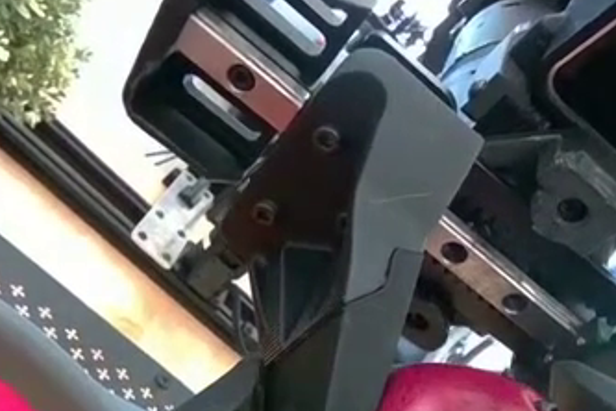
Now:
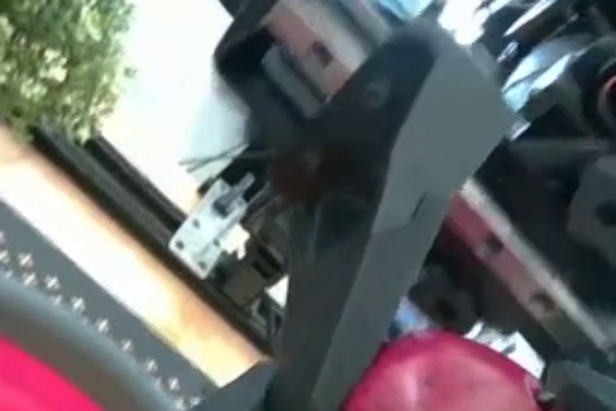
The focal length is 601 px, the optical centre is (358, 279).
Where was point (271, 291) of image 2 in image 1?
[237, 282]
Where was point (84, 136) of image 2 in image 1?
[34, 119]
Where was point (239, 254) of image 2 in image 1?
[205, 245]
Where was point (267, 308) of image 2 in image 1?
[234, 298]
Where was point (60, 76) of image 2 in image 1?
[3, 56]
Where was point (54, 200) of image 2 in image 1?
[8, 189]
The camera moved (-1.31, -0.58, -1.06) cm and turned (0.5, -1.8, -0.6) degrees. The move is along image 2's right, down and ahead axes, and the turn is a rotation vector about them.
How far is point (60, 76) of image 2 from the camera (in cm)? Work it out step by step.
Match in image 1: (3, 56)
Lens distortion: small
Corrected for the turn = (3, 56) rotated by (-0.5, 1.8, 0.6) degrees = (31, 62)
Shift in x = 31 - 60 = -29 px
Pixels from centre = 31 - 358 = -327 px
Depth = (focal length × move right - pixels from centre × move ahead) / shift = (601 × (-1.31) - (-327) × (-1.06)) / (-29) = (-787.31 - 346.62) / (-29) = -1133.93 / (-29) = 39.1 cm
